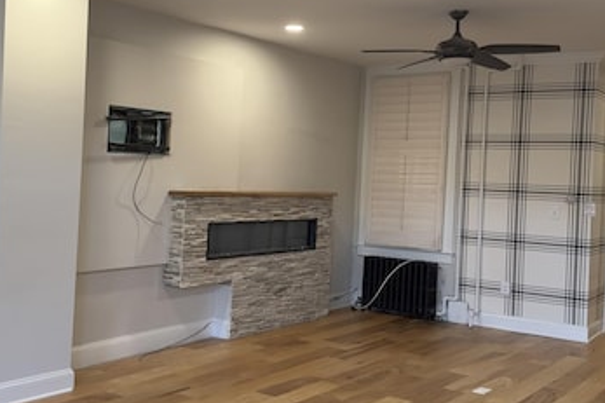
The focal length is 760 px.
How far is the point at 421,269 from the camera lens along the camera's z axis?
7.48 metres

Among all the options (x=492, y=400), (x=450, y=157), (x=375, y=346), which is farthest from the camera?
(x=450, y=157)

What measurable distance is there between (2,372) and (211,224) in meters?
2.11

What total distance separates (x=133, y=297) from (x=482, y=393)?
2437 mm

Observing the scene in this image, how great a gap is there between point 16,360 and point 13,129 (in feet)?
4.26

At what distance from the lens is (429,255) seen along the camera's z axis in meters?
7.59

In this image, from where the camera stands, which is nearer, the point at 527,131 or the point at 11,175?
the point at 11,175

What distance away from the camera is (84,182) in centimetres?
490

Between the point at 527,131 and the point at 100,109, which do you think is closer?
the point at 100,109

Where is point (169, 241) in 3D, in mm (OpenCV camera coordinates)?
(-986, 298, 5625)

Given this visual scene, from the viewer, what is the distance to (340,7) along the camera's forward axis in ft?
17.0

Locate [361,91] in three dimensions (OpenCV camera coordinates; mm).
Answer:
(609, -1143, 7971)

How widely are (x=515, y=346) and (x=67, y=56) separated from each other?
14.1 feet

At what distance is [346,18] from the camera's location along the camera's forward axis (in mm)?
5521

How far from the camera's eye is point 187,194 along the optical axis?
5574mm

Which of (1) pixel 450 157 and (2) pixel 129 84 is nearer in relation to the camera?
(2) pixel 129 84

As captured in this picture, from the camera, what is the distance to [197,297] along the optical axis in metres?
6.03

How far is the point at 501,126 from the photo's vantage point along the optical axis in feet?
23.7

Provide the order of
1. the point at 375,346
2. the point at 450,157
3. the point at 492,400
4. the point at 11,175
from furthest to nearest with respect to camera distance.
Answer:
the point at 450,157, the point at 375,346, the point at 492,400, the point at 11,175

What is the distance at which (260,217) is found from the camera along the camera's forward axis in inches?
250

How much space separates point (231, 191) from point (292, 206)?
84 cm

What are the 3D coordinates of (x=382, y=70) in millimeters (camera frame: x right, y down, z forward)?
(810, -1335, 7831)

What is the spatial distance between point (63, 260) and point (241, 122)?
2319 millimetres
